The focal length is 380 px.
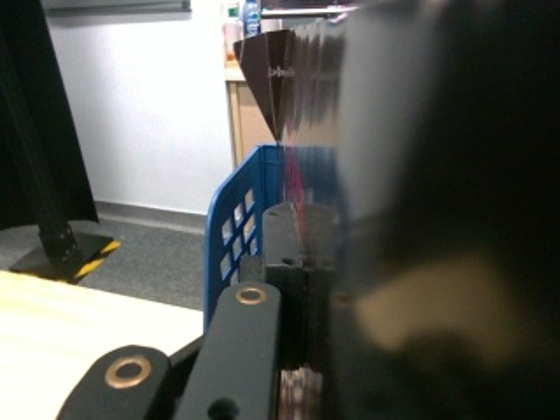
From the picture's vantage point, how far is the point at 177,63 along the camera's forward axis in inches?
54.58

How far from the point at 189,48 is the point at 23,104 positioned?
0.62 meters

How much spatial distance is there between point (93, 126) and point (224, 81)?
2.117ft

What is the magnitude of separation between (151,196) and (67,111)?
0.51 m

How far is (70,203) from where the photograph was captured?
1499mm

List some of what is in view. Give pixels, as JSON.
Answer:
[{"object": "book", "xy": [284, 79]}]

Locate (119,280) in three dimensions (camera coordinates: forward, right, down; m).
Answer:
(1.410, -0.603, 0.267)

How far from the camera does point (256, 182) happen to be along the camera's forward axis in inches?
9.31

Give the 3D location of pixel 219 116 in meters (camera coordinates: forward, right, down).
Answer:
(1.438, -0.230, -0.355)

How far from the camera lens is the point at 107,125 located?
5.173ft

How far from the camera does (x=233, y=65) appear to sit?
52.73 inches

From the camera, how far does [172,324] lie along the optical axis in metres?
0.47

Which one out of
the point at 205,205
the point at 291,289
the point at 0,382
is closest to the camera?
the point at 291,289

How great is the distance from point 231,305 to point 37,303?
1.791ft

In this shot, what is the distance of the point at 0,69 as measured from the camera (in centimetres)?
122.0

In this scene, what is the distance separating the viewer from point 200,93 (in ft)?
4.65

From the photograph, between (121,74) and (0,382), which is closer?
(0,382)

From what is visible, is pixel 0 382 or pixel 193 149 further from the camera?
pixel 193 149
